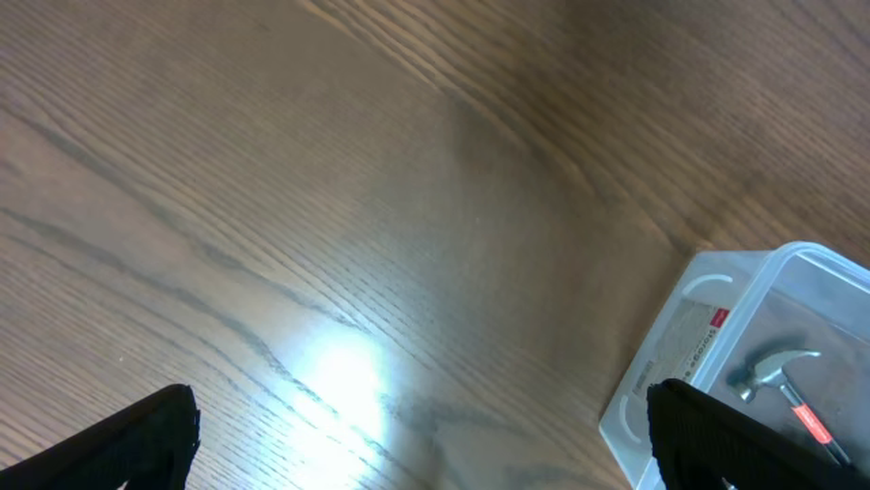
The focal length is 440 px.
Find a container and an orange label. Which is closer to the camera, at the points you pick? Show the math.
Container: at (756, 304), depth ≈ 24.4 cm
Orange label: at (805, 414), depth ≈ 33.5 cm
Compare the depths: 24.4 < 33.5
Closer: container
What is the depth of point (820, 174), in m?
0.34
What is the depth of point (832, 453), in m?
0.34
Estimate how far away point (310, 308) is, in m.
0.34
